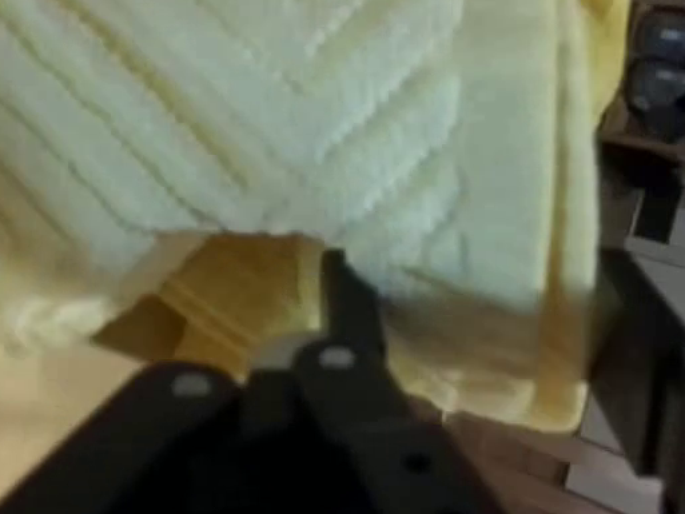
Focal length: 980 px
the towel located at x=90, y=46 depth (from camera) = 149 mm.
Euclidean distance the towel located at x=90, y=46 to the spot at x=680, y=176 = 2402 mm.
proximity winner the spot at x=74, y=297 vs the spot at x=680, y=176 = The spot at x=74, y=297.
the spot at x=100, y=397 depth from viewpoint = 275 mm.
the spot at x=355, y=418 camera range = 112 mm.
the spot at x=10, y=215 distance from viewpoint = 165 mm.
